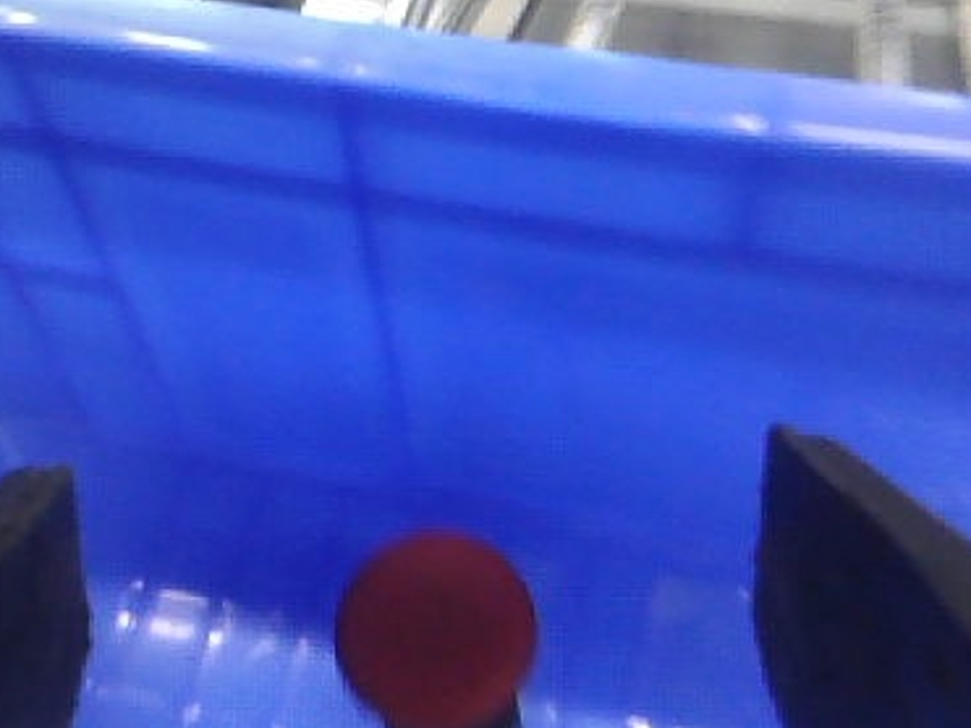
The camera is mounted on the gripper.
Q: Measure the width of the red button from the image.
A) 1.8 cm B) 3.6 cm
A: B
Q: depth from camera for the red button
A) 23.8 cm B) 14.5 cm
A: A
